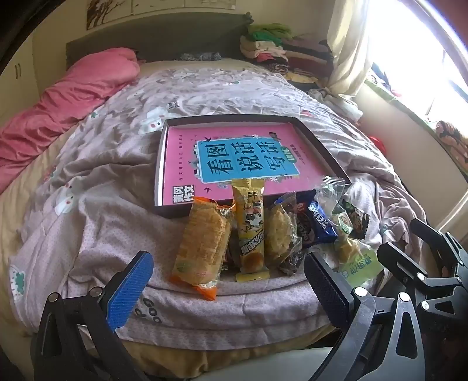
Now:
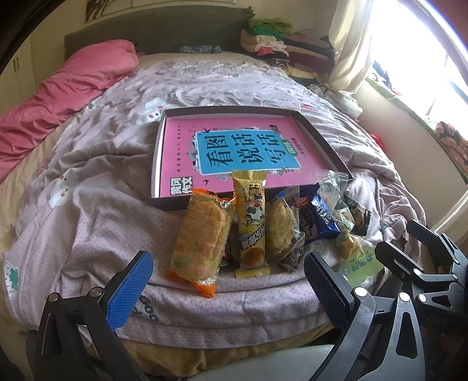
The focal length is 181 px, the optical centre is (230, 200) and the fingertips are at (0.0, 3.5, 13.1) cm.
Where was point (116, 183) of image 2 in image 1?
[121, 192]
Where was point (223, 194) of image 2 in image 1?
[223, 201]
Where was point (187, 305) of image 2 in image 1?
[190, 308]
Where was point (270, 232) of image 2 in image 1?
[269, 237]
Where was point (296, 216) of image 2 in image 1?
[294, 222]
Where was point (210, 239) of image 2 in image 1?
[211, 245]
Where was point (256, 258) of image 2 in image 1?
[256, 262]
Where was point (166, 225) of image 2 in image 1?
[170, 232]
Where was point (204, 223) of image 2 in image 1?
[205, 230]
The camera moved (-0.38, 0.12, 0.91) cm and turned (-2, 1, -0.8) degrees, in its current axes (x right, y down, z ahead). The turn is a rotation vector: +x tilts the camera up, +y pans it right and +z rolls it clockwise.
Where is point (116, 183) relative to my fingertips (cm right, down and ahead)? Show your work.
Same point in image 1: (121, 192)
Lens distortion: too large to triangulate
Estimated depth ≈ 23.4 cm
Right of the camera ≈ -17.1 cm
Down from the camera ≈ -2.5 cm
Offset = (right, down, depth) - fingertips = (-17.1, -2.5, 23.4) - (0.0, 3.5, 13.1) = (-17.1, -6.0, 10.3) cm
If I closed now, would that point be between the fingertips? no
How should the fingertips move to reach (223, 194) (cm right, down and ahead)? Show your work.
Same point in image 1: (223, 201)
Lens distortion: small
With the camera's turn undone = (223, 201) rotated by (2, -1, 0.8) degrees = (220, 195)
Disparity in x = 220 - 223 = -3 px, too small to triangulate
Estimated depth ≈ 20.4 cm
Right of the camera = (x - centre x) · depth / focal length = (223 - 230) · 20.4 / 181 = -0.8 cm
Down from the camera = (y - centre y) · depth / focal length = (194 - 200) · 20.4 / 181 = -0.7 cm
Offset = (right, down, depth) - fingertips = (-0.8, -0.7, 20.4) - (0.0, 3.5, 13.1) = (-0.8, -4.2, 7.3) cm
If I closed now, would that point be between the fingertips? no
